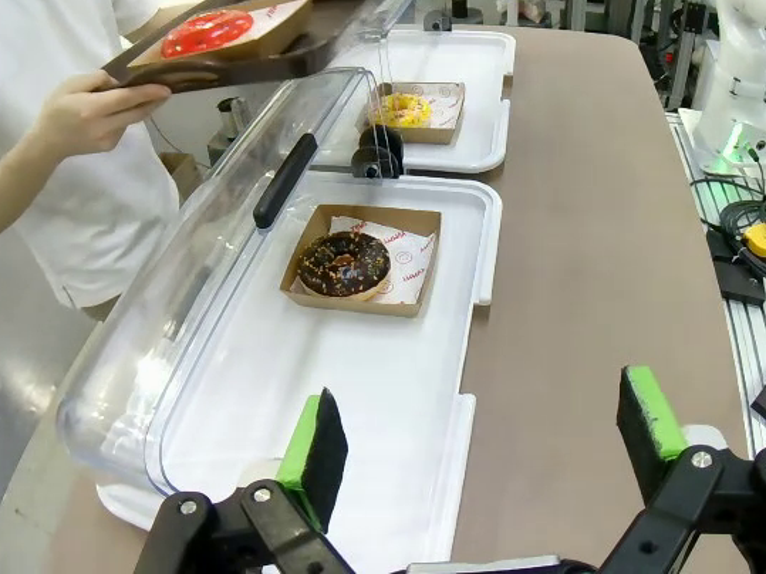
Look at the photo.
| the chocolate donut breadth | 93 mm |
